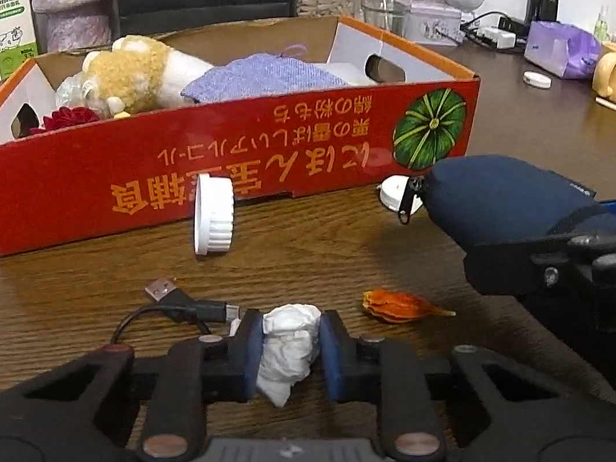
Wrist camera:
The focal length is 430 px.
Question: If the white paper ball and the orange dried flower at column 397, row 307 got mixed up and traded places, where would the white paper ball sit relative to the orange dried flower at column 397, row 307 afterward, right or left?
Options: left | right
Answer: right

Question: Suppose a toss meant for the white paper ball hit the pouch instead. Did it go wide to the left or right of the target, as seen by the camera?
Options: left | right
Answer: right

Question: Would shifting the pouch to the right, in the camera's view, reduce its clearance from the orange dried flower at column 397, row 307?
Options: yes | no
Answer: no

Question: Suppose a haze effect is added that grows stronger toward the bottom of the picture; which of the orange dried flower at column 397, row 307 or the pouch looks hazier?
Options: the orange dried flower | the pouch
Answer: the orange dried flower

